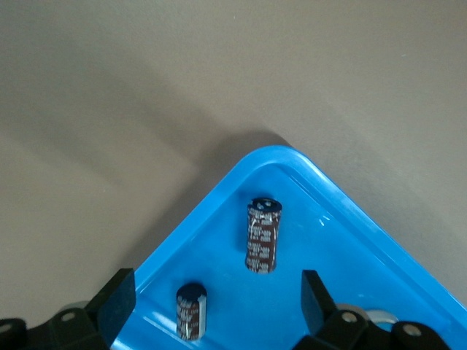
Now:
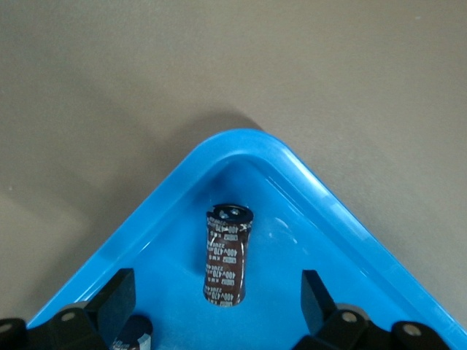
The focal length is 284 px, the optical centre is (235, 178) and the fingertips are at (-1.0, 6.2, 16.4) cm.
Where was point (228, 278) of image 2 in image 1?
[264, 252]
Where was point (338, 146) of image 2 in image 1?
[345, 152]
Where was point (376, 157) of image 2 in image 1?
[375, 160]
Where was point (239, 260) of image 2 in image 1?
[272, 239]
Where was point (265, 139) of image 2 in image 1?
[291, 152]
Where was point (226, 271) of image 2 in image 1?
[263, 247]
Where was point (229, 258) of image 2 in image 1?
[265, 238]
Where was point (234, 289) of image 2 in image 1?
[269, 261]
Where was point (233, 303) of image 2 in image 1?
[268, 271]
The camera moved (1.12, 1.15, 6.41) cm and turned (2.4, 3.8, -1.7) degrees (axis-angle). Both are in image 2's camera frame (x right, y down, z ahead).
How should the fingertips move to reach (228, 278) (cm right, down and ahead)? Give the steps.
Same point in image 1: (264, 252)
Lens distortion: small
With the camera's turn undone = (264, 252) rotated by (-2.4, -3.8, 1.7) degrees = (243, 265)
Parallax in x = 243 - 228 = 15 px
Pixels from centre = 243 - 235 = 8 px
Depth = (focal length * move right - pixels from centre * move ahead) / parallax = (284 * 1.12 - 8 * 6.41) / 15 = (318.08 - 51.28) / 15 = 266.8 / 15 = 17.8 cm
Right of the camera = (x - centre x) * depth / focal length = (228 - 235) * 17.8 / 284 = -0.4 cm
Down from the camera = (y - centre y) * depth / focal length = (278 - 178) * 17.8 / 284 = 6.3 cm
From the fingertips = (right, down, depth) - fingertips = (-0.4, 6.3, 17.8) - (-1.0, 6.2, 16.4) = (0.6, 0.1, 1.4) cm
If I closed now, would that point be between the fingertips? maybe
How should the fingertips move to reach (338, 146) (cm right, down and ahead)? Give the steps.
Same point in image 1: (345, 152)
Lens distortion: small
With the camera's turn undone = (345, 152) rotated by (-2.4, -3.8, 1.7) degrees = (324, 167)
Parallax in y = 167 - 146 = 21 px
Pixels from centre = 167 - 178 = -11 px
Depth = (focal length * move down - pixels from centre * move ahead) / parallax = (284 * 1.15 - (-11) * 6.41) / 21 = (326.6 - (-70.51)) / 21 = 397.11 / 21 = 18.9 cm
Right of the camera = (x - centre x) * depth / focal length = (338 - 235) * 18.9 / 284 = 6.9 cm
Down from the camera = (y - centre y) * depth / focal length = (146 - 178) * 18.9 / 284 = -2.1 cm
From the fingertips = (right, down, depth) - fingertips = (6.9, -2.1, 18.9) - (-1.0, 6.2, 16.4) = (7.9, -8.3, 2.5) cm
If I closed now, would that point be between the fingertips? no
